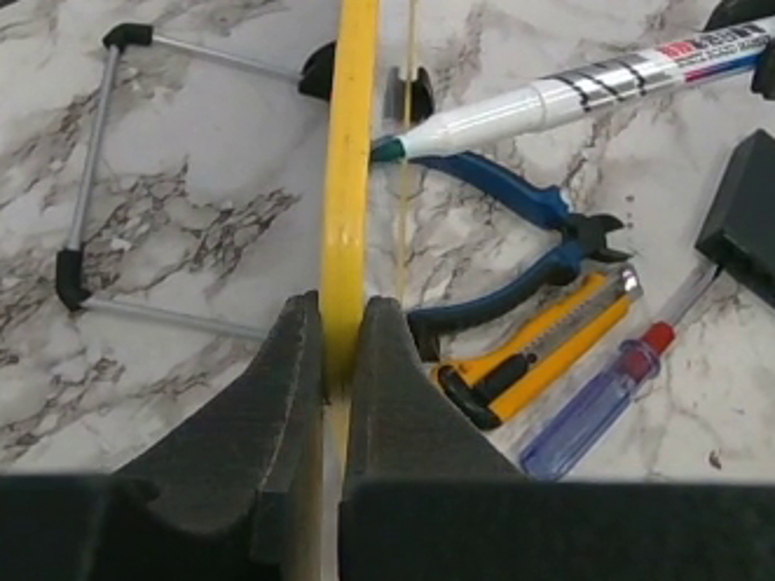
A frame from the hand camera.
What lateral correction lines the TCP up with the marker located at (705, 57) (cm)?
Right: 7.2 cm.
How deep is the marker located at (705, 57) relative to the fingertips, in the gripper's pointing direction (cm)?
6.2 cm.
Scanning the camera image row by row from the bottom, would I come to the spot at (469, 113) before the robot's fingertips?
No.
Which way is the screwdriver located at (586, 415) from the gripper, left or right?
Right.
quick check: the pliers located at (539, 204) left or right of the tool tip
Right.
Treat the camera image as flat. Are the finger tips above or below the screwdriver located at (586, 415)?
Above.
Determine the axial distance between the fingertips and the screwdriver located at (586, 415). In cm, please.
12.3 cm.
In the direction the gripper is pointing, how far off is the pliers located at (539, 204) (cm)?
23.4 cm.
